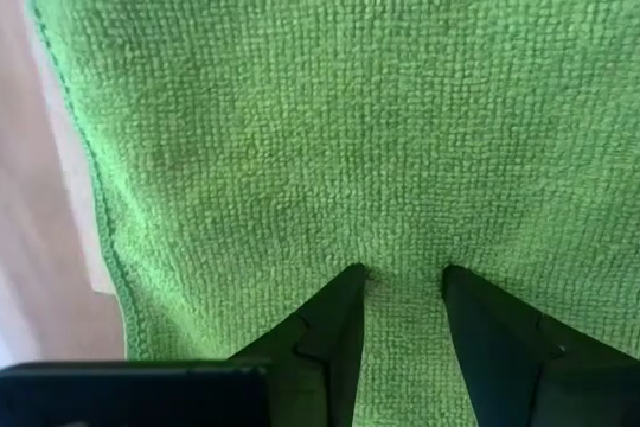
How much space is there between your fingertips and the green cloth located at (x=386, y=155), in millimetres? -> About 39 millimetres from the green cloth located at (x=386, y=155).
